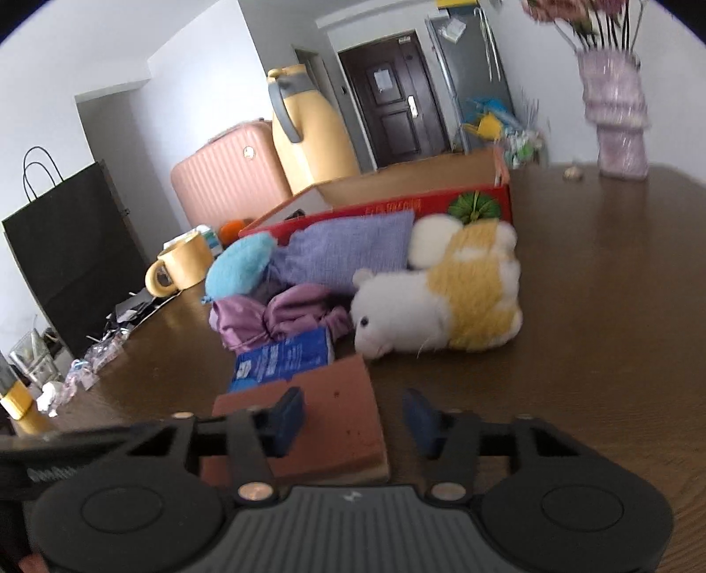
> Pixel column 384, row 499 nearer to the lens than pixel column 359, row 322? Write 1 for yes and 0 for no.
1
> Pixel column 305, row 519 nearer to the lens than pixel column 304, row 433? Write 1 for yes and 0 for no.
1
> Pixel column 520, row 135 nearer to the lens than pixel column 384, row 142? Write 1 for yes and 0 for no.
1
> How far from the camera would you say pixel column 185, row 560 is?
3.8 cm.
